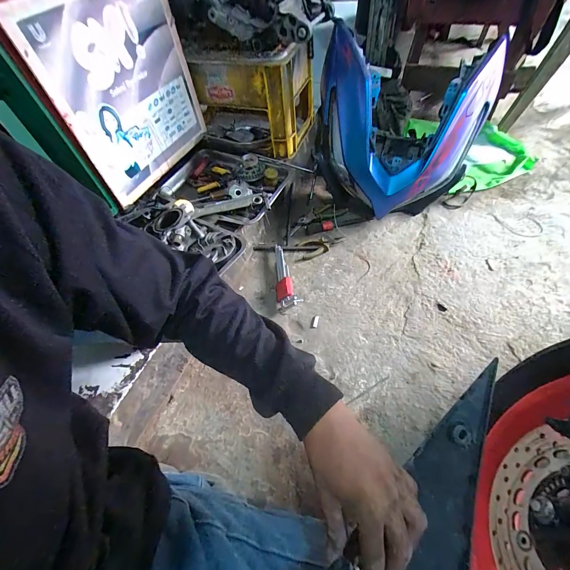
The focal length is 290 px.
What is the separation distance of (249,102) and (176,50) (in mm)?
208

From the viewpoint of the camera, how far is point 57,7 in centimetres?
51.4

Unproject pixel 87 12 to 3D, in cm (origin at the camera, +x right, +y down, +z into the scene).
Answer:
(-36.8, -50.8, 55.0)

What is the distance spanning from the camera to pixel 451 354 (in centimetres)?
67.1

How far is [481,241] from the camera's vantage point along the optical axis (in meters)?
0.859

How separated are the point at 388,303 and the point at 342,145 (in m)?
0.765

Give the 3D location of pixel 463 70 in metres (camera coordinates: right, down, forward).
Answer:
(0.444, -0.533, 0.733)

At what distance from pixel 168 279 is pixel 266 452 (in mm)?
442

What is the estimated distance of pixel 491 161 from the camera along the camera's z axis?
102.4 cm

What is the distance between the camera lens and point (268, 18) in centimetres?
70.9

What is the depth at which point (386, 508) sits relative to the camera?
0.242 m

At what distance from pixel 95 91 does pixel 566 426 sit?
3.030 ft

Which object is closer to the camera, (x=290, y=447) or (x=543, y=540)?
(x=543, y=540)

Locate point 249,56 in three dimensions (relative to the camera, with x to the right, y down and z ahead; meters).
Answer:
(-0.091, -0.582, 0.751)

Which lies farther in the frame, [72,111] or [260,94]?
[260,94]

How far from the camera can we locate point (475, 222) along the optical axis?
0.898 meters

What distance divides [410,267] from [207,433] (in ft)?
2.141

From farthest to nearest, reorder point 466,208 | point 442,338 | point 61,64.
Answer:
point 466,208, point 442,338, point 61,64

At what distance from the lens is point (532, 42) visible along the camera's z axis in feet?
3.080

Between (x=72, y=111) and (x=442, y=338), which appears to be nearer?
(x=72, y=111)

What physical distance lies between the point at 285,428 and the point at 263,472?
3.47 inches

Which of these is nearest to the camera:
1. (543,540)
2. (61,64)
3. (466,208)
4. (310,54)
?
(543,540)

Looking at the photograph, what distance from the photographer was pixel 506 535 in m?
0.357
